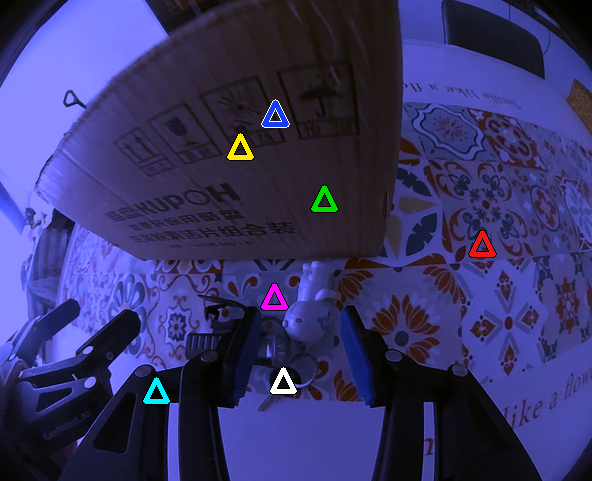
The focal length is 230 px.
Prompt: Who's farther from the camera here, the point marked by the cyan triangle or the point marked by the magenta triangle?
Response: Between the point marked by the cyan triangle and the point marked by the magenta triangle, the more distant from the lens is the point marked by the magenta triangle.

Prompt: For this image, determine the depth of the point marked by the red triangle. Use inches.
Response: Seen from the camera, the point marked by the red triangle lies at a depth of 5.3 in.

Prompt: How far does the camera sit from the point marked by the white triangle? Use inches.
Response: The camera sees the point marked by the white triangle at a depth of 5.3 in.

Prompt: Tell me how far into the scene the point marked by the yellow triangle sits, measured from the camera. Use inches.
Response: Measured from the camera, the point marked by the yellow triangle is 2.6 in away.

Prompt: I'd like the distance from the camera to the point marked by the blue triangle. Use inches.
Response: In camera coordinates, the point marked by the blue triangle has a depth of 2.1 in.

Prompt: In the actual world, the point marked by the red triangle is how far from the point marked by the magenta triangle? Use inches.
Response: As the crow flies, the point marked by the red triangle to the point marked by the magenta triangle is 6.6 in.

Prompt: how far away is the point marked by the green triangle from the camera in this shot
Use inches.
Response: The point marked by the green triangle sits 3.6 in from the camera.

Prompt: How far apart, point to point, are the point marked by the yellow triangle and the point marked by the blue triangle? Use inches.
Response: Between the point marked by the yellow triangle and the point marked by the blue triangle, the distance is 0.7 in.

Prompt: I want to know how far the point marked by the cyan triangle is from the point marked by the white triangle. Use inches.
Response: The segment joining the point marked by the cyan triangle and the point marked by the white triangle has a length of 3.7 in.

